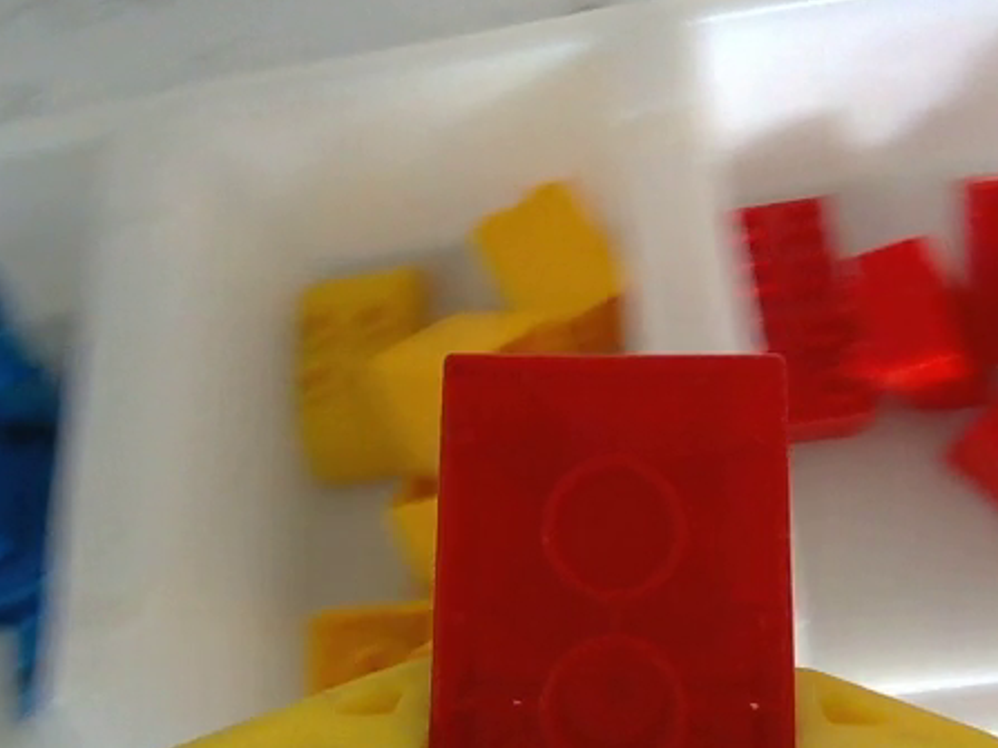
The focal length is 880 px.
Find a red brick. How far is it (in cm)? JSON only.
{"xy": [612, 592], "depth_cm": 7.3}
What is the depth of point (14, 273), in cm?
23.3
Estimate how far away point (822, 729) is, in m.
0.07
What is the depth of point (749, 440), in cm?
7.5
